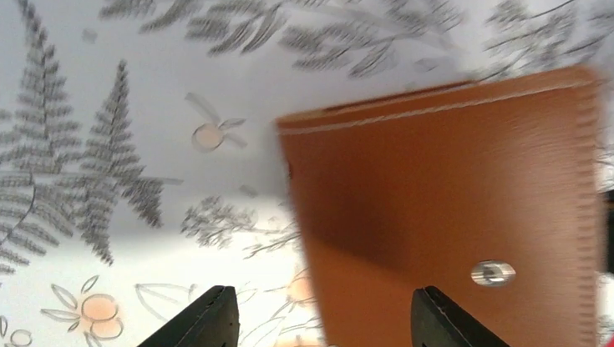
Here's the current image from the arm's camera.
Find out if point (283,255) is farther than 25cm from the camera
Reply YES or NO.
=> NO
